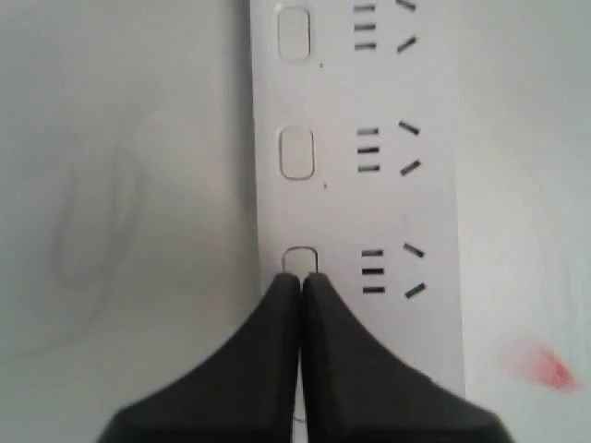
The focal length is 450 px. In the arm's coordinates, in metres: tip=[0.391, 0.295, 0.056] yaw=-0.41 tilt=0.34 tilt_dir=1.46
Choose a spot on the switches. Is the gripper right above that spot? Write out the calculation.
Switches: at (296, 154)
Where the gripper would land: (312, 278)
Offset right in the image ~ -0.005 m
Offset up in the image ~ 0.049 m
Image right, in the arm's axes = (cos(yaw), sin(yaw)) = (cos(-0.41), sin(-0.41)) = (0.917, -0.399)
Image up, in the arm's axes = (-sin(yaw), cos(yaw)) = (0.399, 0.917)
Move = offset right * image right + offset up * image up = -0.005 * (0.917, -0.399) + 0.049 * (0.399, 0.917) = (0.015, 0.047) m
New position = tip + move = (0.391, 0.295) + (0.015, 0.047) = (0.406, 0.342) m
Length of the move = sqrt(0.015**2 + 0.047**2) = 0.049 m
Lined up (within 0.02 m)? 0.049 >= 0.02, so no
